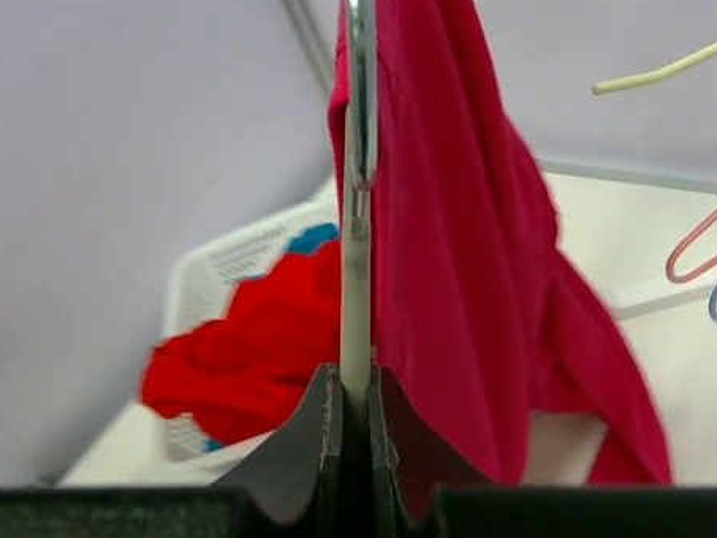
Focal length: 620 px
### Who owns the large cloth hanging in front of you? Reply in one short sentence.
I can't tell who owns it from the photo.

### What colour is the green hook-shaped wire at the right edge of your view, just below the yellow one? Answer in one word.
Pink

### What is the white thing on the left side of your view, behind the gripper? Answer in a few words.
A laundry basket

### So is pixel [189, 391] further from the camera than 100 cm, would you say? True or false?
False.

